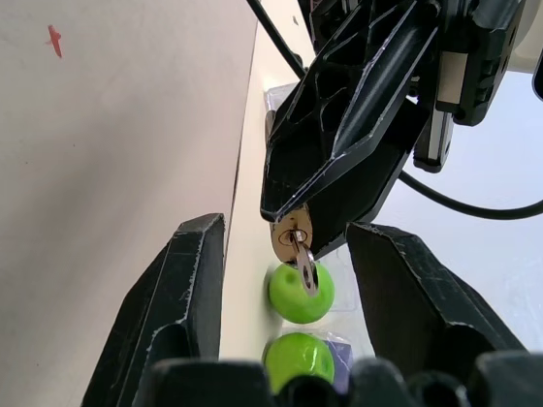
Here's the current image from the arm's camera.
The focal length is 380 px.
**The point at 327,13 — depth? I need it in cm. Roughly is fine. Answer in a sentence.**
Looking through the camera, the point at 327,13 is about 13 centimeters away.

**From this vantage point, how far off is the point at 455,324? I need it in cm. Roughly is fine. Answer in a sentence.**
From the viewpoint of this photo, the point at 455,324 is 6 centimeters away.

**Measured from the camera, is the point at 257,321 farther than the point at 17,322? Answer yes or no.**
Yes

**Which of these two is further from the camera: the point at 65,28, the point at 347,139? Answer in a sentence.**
Between the point at 65,28 and the point at 347,139, the one lying at greater depth is the point at 65,28.

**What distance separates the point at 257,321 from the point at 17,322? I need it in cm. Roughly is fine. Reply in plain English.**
Straight-line distance, the point at 257,321 to the point at 17,322: 28 centimeters.

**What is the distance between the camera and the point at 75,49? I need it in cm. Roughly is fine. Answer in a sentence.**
In this image, the depth of the point at 75,49 is roughly 20 centimeters.

